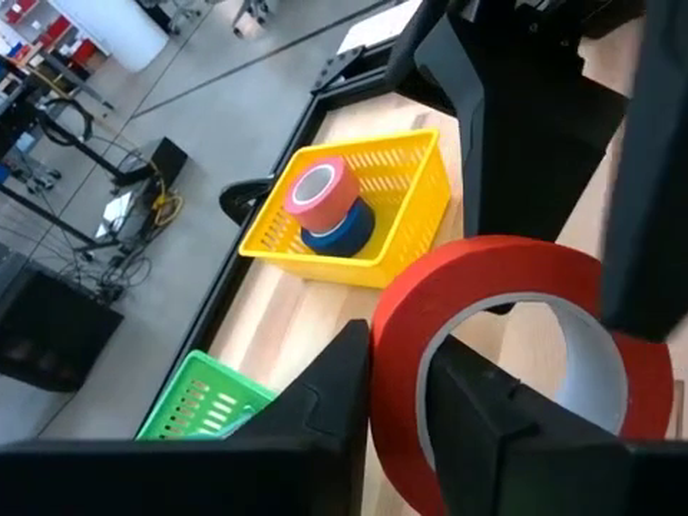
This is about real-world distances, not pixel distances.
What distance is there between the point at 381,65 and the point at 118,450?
60.0 cm

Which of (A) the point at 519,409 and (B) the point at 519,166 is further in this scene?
(B) the point at 519,166

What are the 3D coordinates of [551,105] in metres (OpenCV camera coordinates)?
(0.048, -0.035, 0.106)

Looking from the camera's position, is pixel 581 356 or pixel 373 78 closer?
pixel 581 356

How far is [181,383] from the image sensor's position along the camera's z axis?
33.4cm

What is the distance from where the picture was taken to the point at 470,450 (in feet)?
0.224

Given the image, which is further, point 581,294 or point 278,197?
point 278,197

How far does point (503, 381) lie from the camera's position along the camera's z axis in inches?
2.93

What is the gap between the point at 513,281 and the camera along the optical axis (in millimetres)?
85

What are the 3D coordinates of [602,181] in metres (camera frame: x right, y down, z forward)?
(0.180, -0.053, 0.319)

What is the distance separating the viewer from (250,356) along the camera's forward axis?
412 mm

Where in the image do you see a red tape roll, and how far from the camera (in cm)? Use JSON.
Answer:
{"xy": [521, 360], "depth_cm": 27.5}

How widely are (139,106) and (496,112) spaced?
4.063 meters

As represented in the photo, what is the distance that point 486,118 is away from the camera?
3.96 inches

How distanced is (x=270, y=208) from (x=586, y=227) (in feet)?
0.836

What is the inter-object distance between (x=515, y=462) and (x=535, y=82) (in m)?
0.087

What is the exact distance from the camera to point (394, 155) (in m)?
0.371

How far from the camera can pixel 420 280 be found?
0.084m
